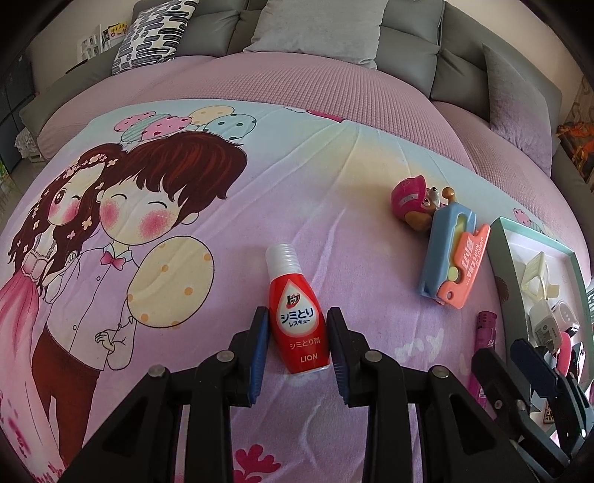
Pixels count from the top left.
Please check if the white cap at (281, 257)'s width goes beyond 4 cm.
A. Yes B. No
Answer: B.
